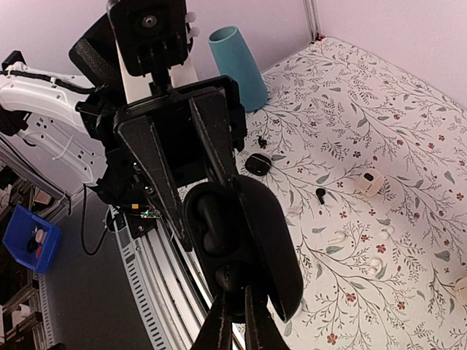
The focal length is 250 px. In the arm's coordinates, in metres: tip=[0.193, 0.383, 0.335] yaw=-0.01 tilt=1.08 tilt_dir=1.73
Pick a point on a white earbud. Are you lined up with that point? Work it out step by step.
White earbud: pixel (339, 238)
Where the gripper would land if it went straight down: (237, 301)
Error right in the image ≈ 0.078 m
Error up in the image ≈ 0.120 m
Image right, in the arm's axes = (cos(yaw), sin(yaw)) = (cos(-0.01), sin(-0.01)) = (1.000, -0.010)
Image up, in the arm's axes = (-sin(yaw), cos(yaw)) = (0.010, 1.000)
Move = error right · image right + error up · image up = 0.078 · (1.000, -0.010) + 0.120 · (0.010, 1.000) = (0.079, 0.119) m
Goal = tip + move = (0.193, 0.383) + (0.079, 0.119) = (0.272, 0.502) m
Length of the move = √(0.079² + 0.119²) = 0.143 m
Lined up (within 0.02 m)? 0.143 ≥ 0.02, so no
